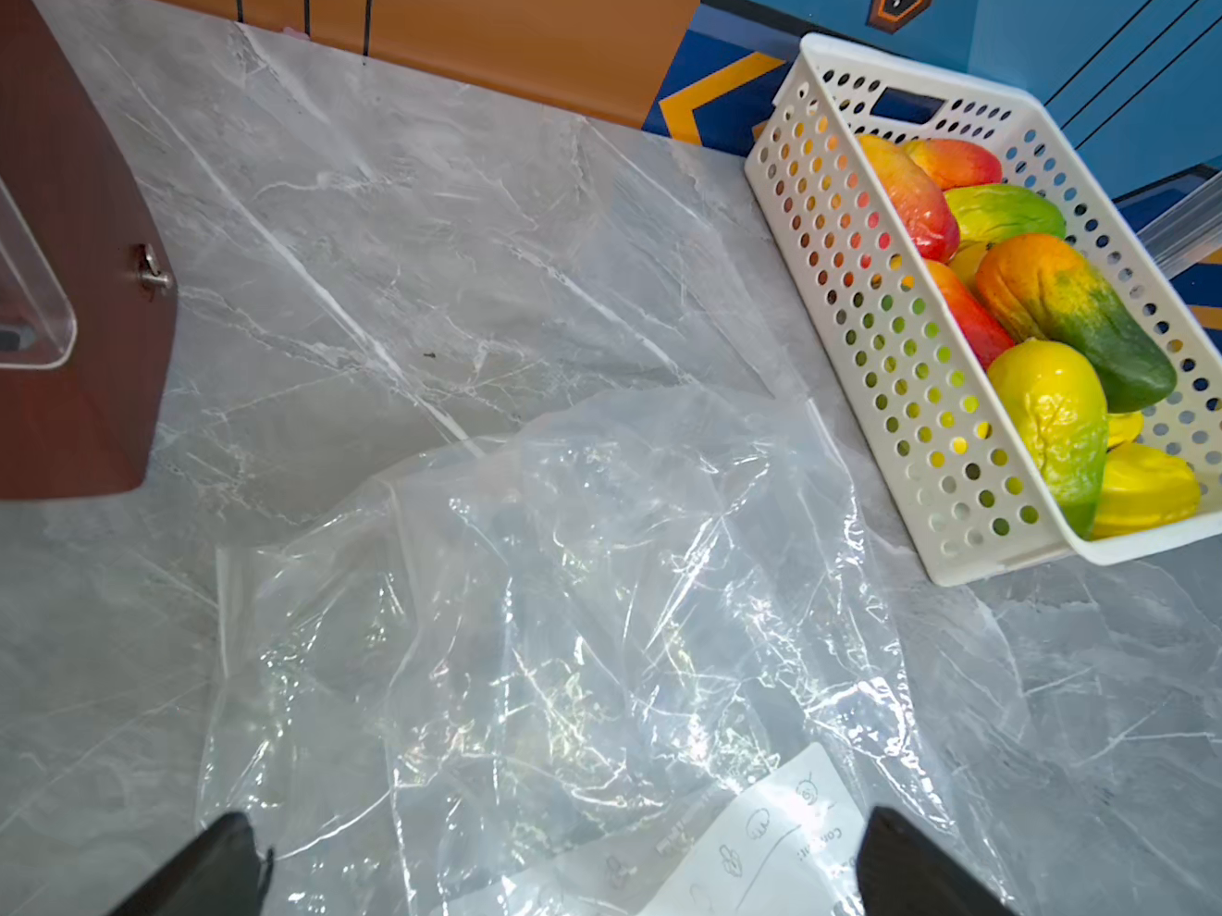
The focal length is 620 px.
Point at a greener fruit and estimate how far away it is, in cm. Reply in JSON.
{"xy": [1047, 296], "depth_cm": 37.1}
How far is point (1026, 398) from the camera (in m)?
0.342
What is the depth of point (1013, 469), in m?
0.304
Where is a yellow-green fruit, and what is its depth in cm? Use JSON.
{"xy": [1047, 384], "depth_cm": 33.8}
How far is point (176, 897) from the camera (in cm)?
7.6
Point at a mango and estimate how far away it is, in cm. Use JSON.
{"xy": [918, 199], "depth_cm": 43.0}
